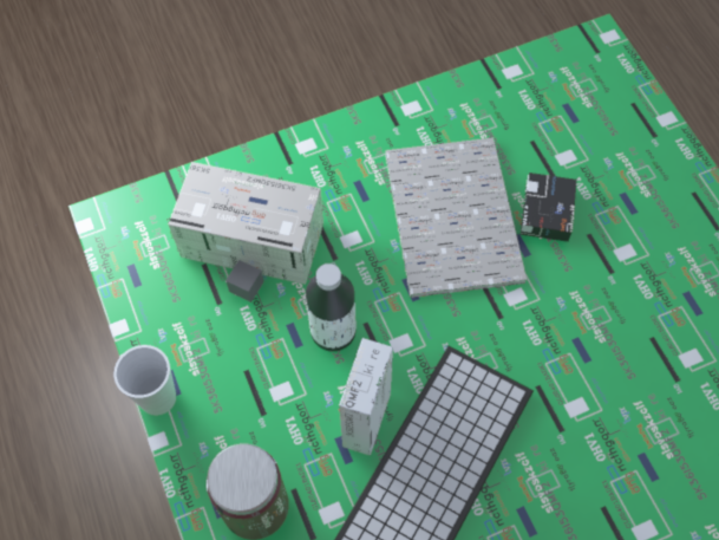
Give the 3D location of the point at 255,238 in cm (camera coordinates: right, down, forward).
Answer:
(-14.0, -4.3, 129.5)

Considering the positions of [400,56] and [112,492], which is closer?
[112,492]

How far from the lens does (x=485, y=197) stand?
1.420 metres

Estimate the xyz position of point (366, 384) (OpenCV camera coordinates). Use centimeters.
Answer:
(0.8, 13.4, 112.5)

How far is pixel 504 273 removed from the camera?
136.4 centimetres

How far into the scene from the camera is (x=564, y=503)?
123.0 cm

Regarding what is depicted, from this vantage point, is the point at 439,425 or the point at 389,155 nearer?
the point at 439,425

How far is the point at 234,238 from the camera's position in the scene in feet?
4.251

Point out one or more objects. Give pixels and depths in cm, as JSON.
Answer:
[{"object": "jar", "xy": [248, 490], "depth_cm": 109.3}, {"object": "box", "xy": [247, 221], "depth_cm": 130.7}]

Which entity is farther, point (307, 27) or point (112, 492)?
point (307, 27)

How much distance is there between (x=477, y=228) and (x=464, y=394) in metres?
0.256

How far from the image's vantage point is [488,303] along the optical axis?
135.7cm

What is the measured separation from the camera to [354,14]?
2.394m

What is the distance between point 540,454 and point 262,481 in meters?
0.383

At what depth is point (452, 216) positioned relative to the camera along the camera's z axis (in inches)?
55.36

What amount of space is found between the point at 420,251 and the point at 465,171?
15.1cm

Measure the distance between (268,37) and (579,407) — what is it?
141.4cm

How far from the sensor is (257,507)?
108.6cm
